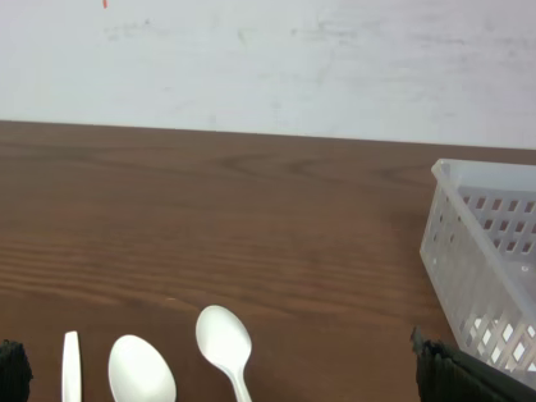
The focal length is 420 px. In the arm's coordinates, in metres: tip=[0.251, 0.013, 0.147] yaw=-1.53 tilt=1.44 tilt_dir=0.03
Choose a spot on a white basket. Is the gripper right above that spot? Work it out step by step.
White basket: at (525, 242)
Spot straight below the gripper: below the image
Offset right in the image ≈ 0.268 m
Offset up in the image ≈ 0.222 m
Image right, in the arm's axes = (cos(yaw), sin(yaw)) = (cos(-1.53), sin(-1.53)) = (0.041, -0.999)
Image up, in the arm's axes = (-sin(yaw), cos(yaw)) = (0.999, 0.041)
Move = offset right * image right + offset up * image up = 0.268 * (0.041, -0.999) + 0.222 * (0.999, 0.041) = (0.233, -0.259) m
Goal = tip + move = (0.251, 0.013) + (0.233, -0.259) = (0.484, -0.246) m
Distance to move = sqrt(0.233^2 + (-0.259)^2) = 0.348 m
Lined up (within 0.02 m)? 0.348 >= 0.02, so no
